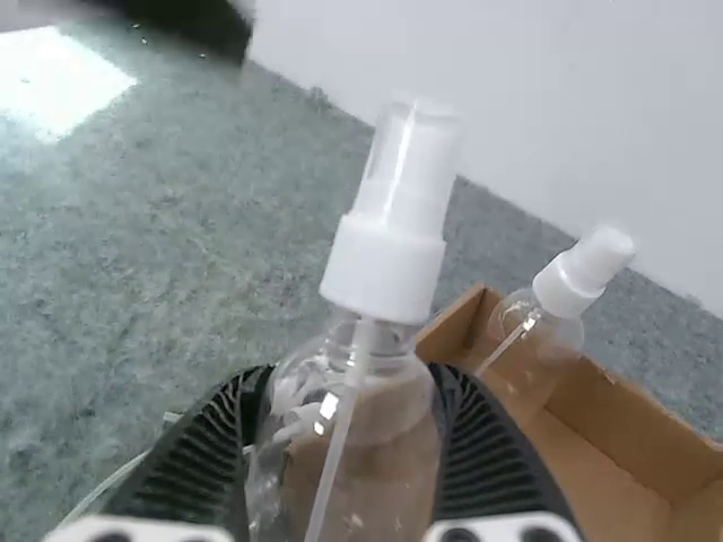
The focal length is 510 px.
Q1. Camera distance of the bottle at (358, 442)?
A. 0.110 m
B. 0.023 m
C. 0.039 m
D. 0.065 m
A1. A.

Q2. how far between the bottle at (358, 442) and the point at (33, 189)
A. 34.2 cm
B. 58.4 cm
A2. A.

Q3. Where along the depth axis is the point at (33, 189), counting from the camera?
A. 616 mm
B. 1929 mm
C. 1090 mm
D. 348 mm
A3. D.

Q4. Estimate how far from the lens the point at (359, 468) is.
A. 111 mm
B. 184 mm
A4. A.

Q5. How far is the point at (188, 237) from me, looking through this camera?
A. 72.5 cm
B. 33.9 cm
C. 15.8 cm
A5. B.

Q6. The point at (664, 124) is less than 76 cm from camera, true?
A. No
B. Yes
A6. B.

